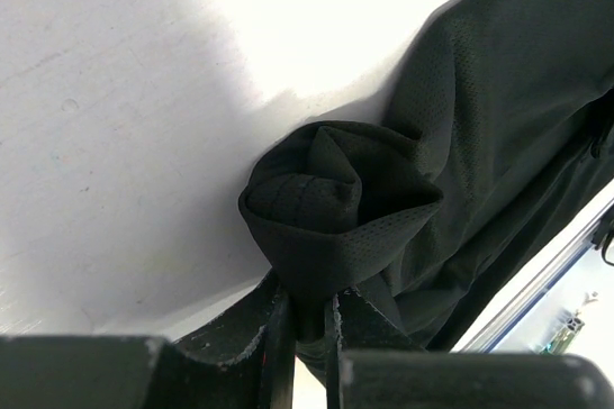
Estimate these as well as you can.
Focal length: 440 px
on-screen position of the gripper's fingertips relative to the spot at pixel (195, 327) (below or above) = above
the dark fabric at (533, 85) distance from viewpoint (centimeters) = 18.4
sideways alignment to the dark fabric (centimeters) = right by 9.0
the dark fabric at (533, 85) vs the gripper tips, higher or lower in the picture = higher
